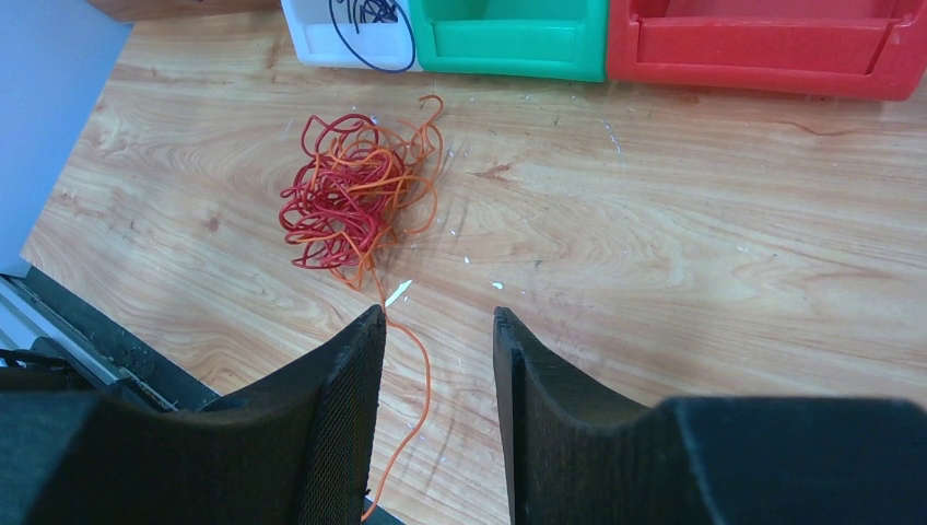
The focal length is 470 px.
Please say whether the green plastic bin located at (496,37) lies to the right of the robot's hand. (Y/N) Y
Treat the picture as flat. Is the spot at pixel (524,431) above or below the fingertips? below
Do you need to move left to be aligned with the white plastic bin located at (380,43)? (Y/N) Y
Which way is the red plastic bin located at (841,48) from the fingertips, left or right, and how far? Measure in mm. right 156 millimetres
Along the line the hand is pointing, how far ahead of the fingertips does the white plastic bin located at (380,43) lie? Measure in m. 0.228 metres
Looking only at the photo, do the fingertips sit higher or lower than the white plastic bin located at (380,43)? lower
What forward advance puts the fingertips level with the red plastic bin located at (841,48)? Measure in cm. 10.1 centimetres
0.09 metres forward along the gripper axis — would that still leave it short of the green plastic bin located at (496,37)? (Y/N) Y
